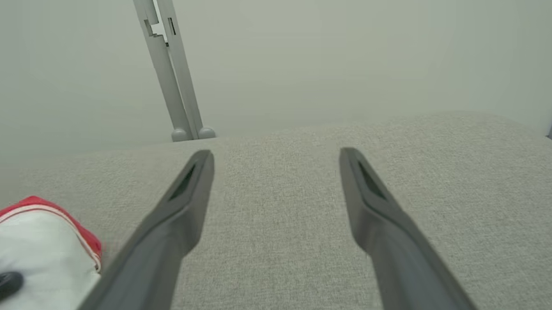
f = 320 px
[INFO] point (176,220)/point (45,161) farther from lens: point (45,161)
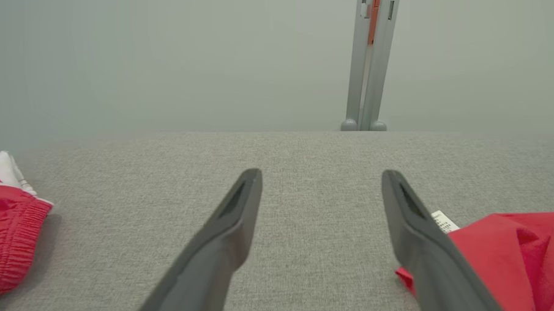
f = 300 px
[INFO] point (73,120)/point (76,277) farther from lens: point (73,120)
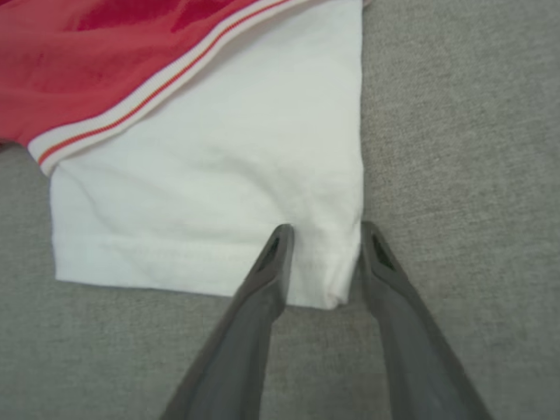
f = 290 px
[INFO] point (14,215)/point (287,88) farther from lens: point (14,215)
